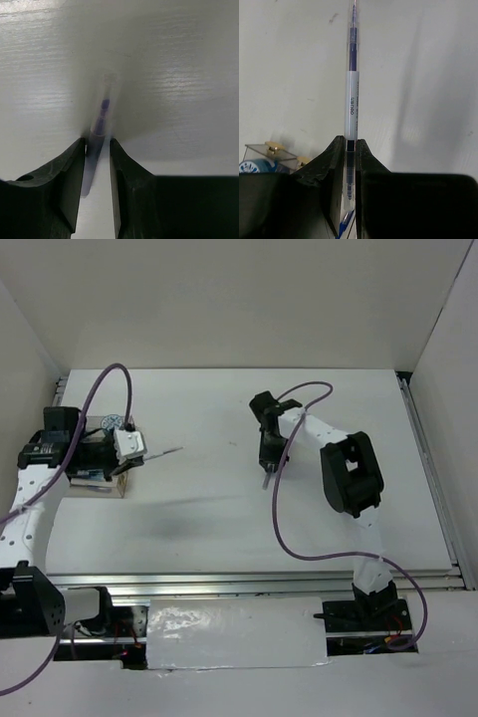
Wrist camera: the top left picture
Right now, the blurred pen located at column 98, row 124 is 0.02 m from the gripper tips.
